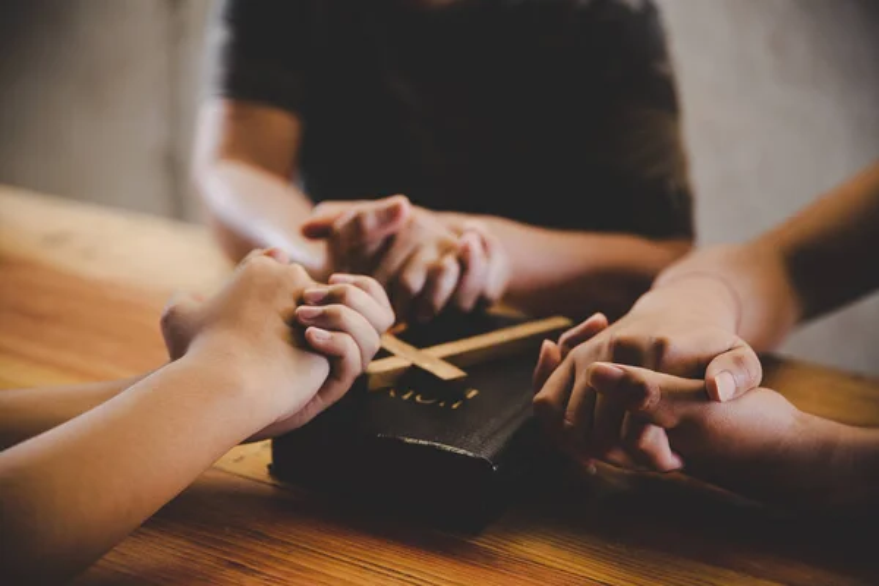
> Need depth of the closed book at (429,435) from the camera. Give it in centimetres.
about 67.0 centimetres
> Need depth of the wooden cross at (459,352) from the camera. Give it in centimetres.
about 77.1 centimetres
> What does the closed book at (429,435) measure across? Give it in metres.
about 0.148 metres
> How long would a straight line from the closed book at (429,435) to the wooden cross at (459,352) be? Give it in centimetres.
about 11.1 centimetres
